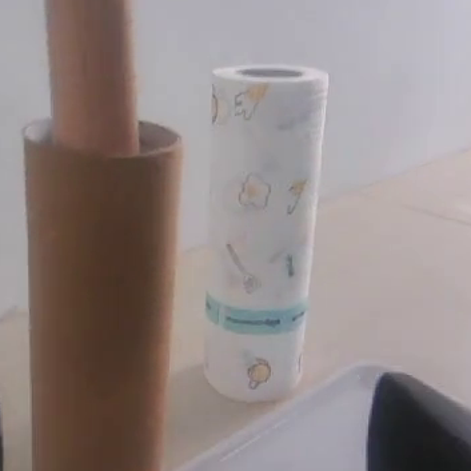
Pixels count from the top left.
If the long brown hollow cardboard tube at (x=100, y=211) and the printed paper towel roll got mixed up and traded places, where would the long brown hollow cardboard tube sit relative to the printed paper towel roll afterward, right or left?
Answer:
right
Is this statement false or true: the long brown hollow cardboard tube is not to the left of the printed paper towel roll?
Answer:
false
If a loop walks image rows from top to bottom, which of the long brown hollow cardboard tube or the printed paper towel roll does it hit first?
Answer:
the printed paper towel roll
